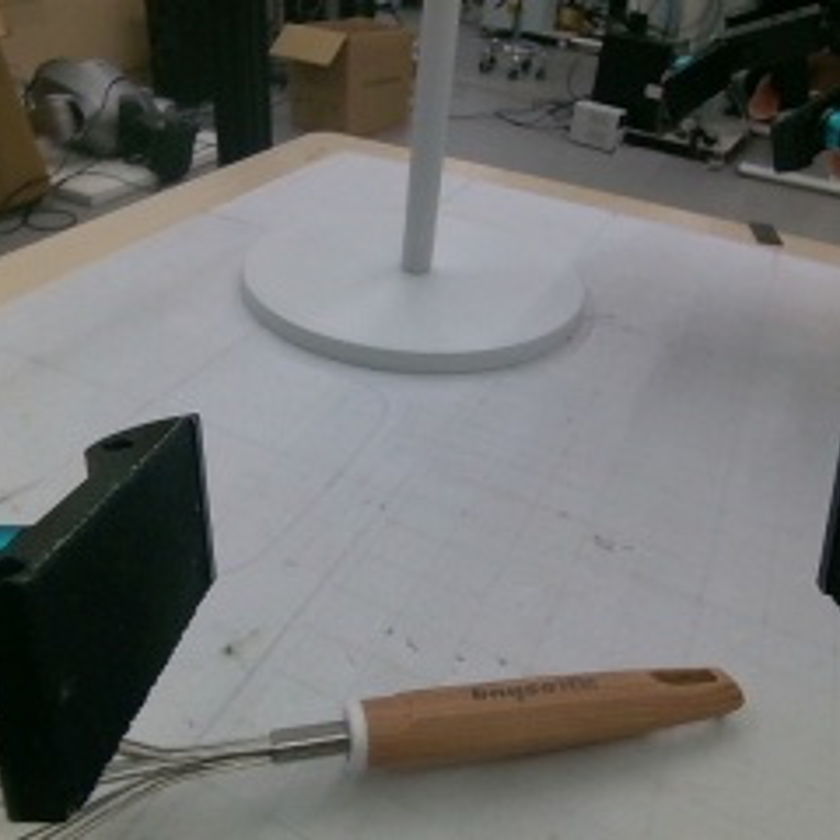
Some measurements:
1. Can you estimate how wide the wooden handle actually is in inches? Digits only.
0.7
